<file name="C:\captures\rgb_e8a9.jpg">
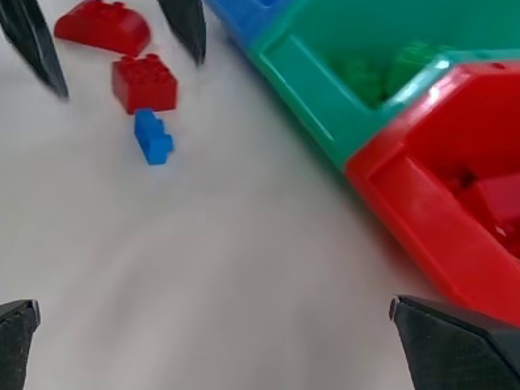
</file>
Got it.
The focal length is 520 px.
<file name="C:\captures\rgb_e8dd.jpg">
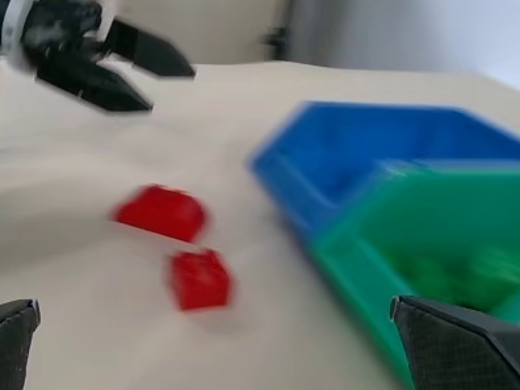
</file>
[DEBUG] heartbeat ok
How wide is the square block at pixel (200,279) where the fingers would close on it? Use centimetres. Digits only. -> 3.6
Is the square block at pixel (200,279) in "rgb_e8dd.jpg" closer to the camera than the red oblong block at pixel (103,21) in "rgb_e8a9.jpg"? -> yes
